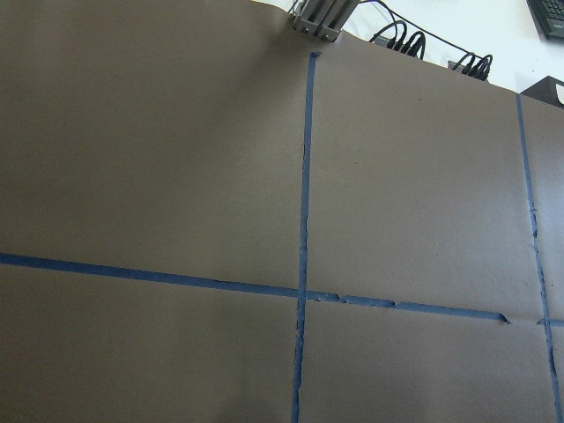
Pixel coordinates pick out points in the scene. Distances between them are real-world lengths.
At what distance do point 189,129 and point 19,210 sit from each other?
0.652 feet

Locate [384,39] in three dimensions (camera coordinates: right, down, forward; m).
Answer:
(0.184, -0.314, 0.736)

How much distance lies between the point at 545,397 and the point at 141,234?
1.891 feet

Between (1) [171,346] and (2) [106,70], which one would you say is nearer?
(1) [171,346]

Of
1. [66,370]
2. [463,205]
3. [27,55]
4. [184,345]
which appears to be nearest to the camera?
[66,370]

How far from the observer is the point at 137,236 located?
437 millimetres

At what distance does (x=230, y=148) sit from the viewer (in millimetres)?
505

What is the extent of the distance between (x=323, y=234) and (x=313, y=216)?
0.088 ft

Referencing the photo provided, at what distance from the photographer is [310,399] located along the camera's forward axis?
1.477 ft

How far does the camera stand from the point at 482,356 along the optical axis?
1.790ft

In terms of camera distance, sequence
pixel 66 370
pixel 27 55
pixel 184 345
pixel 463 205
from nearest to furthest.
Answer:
pixel 66 370 < pixel 184 345 < pixel 27 55 < pixel 463 205

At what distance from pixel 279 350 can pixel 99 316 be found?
0.628ft

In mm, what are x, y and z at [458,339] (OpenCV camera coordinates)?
(232, 166, 540)

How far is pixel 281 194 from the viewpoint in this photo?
0.51 meters

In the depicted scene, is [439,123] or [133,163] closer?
[133,163]

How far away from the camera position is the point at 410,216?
0.57 metres

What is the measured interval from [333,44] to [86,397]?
0.55 meters

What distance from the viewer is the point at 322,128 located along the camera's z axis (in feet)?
1.84

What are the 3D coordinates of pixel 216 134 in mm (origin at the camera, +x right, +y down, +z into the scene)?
(-81, -98, 504)

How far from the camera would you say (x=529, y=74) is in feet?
2.98

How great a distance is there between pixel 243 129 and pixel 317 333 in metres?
0.27

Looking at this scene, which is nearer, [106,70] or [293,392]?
[293,392]

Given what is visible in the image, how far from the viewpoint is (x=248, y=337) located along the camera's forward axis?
0.45m
